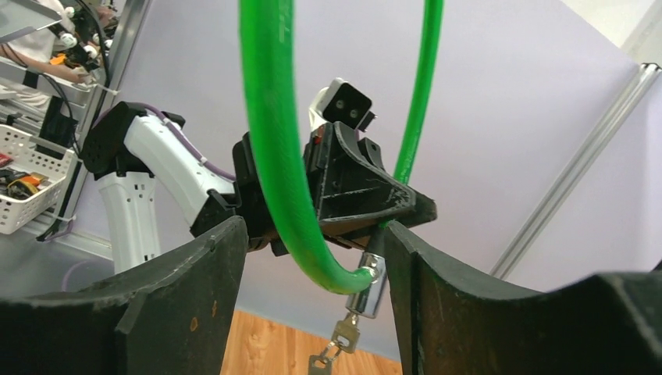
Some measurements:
Query: How much distance separates the camera from the key at <346, 332>?
[A] 150 mm
[B] 434 mm
[C] 304 mm
[D] 214 mm
Result: D
Query: How far left or right of the fingertips is the key at <346, 332>, in millimetres? A rough figure will do.
Result: right: 18 mm
